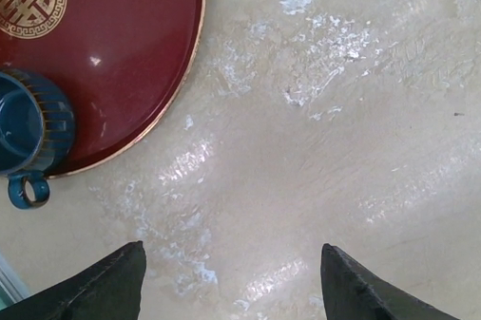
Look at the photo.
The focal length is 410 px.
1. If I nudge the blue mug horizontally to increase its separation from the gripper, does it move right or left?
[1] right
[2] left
[2]
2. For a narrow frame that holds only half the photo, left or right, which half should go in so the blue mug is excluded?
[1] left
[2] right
[2]
